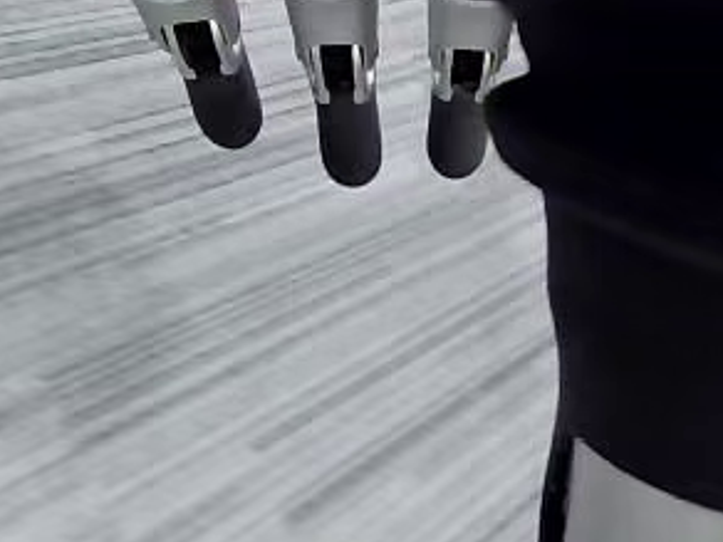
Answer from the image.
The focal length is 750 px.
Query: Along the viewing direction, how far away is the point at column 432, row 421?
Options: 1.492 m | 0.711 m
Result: 0.711 m
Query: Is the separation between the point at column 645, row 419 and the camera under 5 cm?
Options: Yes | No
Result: No
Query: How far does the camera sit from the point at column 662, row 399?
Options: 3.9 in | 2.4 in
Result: 2.4 in
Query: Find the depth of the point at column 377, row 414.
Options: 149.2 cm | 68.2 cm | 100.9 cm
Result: 68.2 cm
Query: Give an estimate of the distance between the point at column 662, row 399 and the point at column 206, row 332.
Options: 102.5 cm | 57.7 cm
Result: 57.7 cm
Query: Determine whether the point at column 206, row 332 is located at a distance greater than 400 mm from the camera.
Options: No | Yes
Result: Yes
